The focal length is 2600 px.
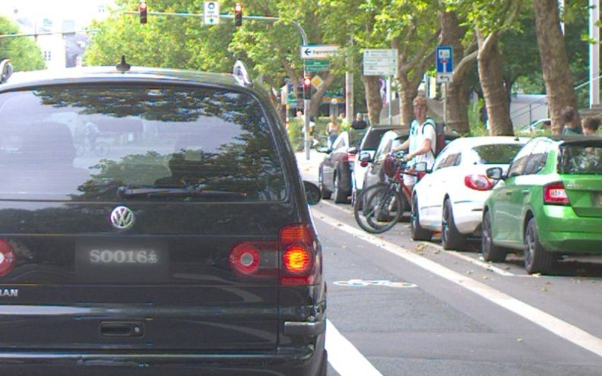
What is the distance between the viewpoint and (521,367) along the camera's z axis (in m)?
16.4

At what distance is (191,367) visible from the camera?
33.7 ft

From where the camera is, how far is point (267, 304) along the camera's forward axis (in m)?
10.4

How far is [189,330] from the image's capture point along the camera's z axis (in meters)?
10.2

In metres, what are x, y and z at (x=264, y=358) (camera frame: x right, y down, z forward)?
(-0.15, 0.68, 10.38)

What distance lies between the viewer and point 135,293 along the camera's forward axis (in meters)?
10.2

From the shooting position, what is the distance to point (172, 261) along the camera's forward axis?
1023 centimetres

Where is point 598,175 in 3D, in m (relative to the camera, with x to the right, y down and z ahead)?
(3.02, -0.13, 26.66)

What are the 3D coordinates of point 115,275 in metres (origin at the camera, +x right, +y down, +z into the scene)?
(-0.73, 0.34, 10.20)

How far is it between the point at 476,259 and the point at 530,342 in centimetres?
1069

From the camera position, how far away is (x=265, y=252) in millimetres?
10264

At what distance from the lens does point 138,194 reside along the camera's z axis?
10245mm

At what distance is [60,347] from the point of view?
33.5ft
